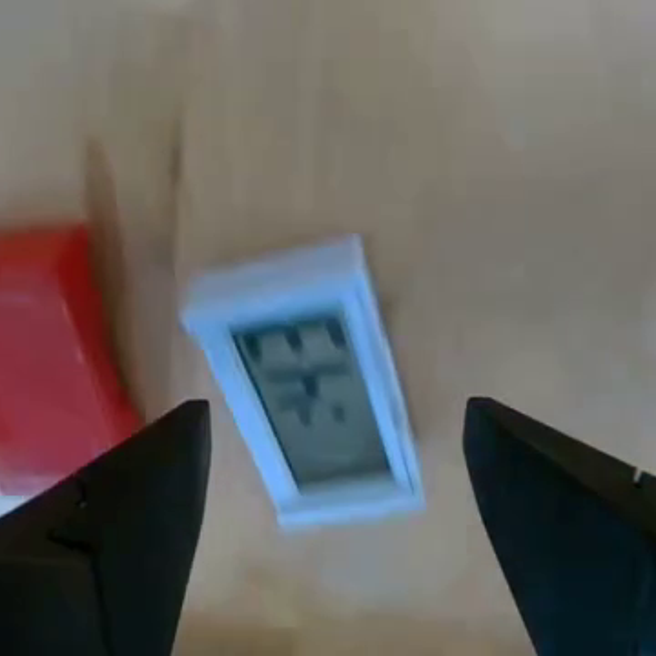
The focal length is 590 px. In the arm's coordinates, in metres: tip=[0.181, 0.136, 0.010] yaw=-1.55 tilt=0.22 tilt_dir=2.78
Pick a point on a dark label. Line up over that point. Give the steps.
Dark label: at (310, 401)
Where the gripper would land: (346, 383)
Error right in the image ≈ -0.007 m
Error up in the image ≈ -0.005 m
Image right, in the arm's axes = (cos(yaw), sin(yaw)) = (cos(-1.55), sin(-1.55)) = (0.021, -1.000)
Image up, in the arm's axes = (-sin(yaw), cos(yaw)) = (1.000, 0.021)
Move = error right × image right + error up × image up = -0.007 × (0.021, -1.000) + (-0.005) × (1.000, 0.021) = (-0.005, 0.007) m
Target = tip + move = (0.181, 0.136) + (-0.005, 0.007) = (0.176, 0.143) m
Distance to move = √((-0.005)² + 0.007²) = 0.009 m
Lined up to begin with (within 0.02 m)? 0.009 < 0.02, so yes
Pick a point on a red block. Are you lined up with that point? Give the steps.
Red block: at (10, 356)
Where the gripper would land: (346, 383)
Error right in the image ≈ -0.066 m
Error up in the image ≈ 0.007 m
Image right, in the arm's axes = (cos(yaw), sin(yaw)) = (cos(-1.55), sin(-1.55)) = (0.021, -1.000)
Image up, in the arm's axes = (-sin(yaw), cos(yaw)) = (1.000, 0.021)
Move = error right × image right + error up × image up = -0.066 × (0.021, -1.000) + 0.007 × (1.000, 0.021) = (0.006, 0.066) m
Target = tip + move = (0.181, 0.136) + (0.006, 0.066) = (0.187, 0.202) m
Distance to move = √(0.006² + 0.066²) = 0.066 m
Lined up (within 0.02 m)? 0.066 ≥ 0.02, so no
